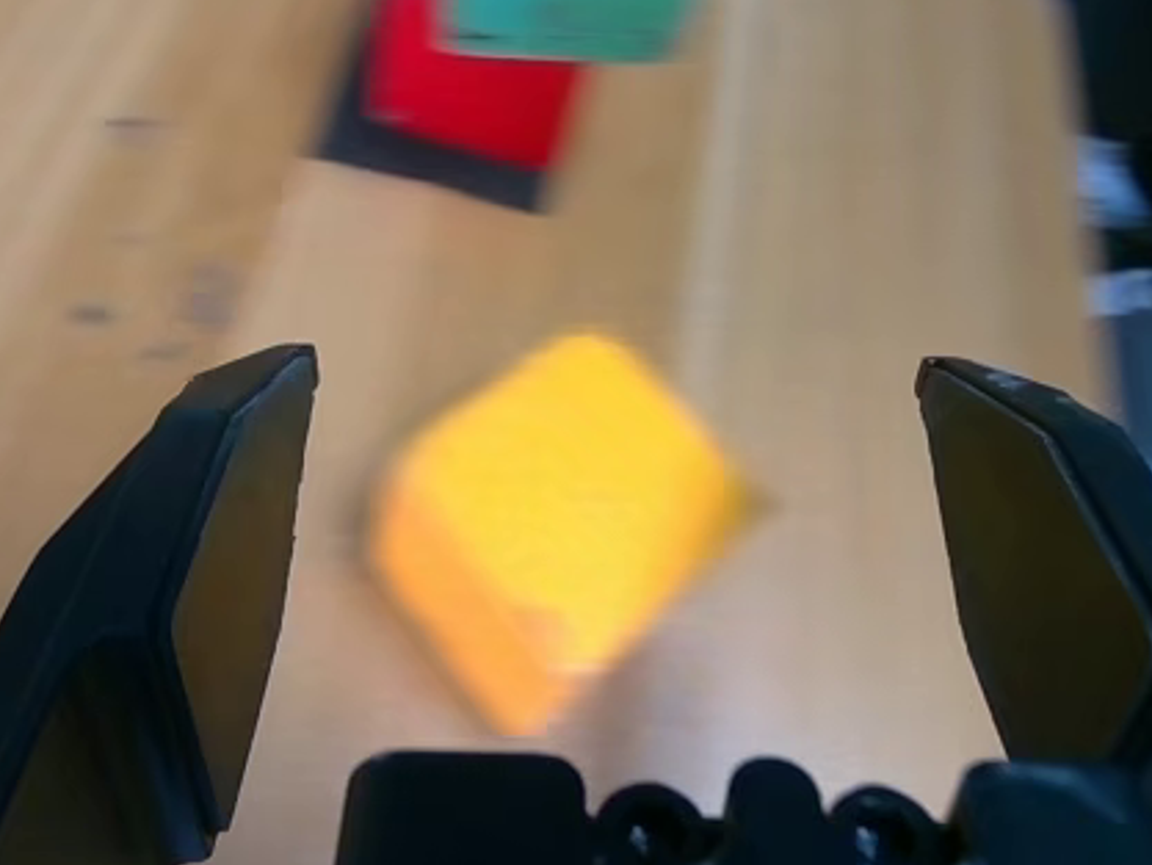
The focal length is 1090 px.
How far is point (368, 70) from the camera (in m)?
0.228
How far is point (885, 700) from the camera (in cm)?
17.9
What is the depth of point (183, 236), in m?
0.198
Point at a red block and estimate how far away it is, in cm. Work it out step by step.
Location: (501, 109)
Endpoints: (375, 33), (573, 91)
Size in the image = sqrt((573 - 375)**2 + (91 - 33)**2) = 206 px
Real size ~ 3.9 cm
Distance from the camera = focal length * real size / size in the image = 1090 * 3.9 / 206 = 20.6 cm
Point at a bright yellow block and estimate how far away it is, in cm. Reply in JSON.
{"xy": [542, 518], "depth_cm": 14.1}
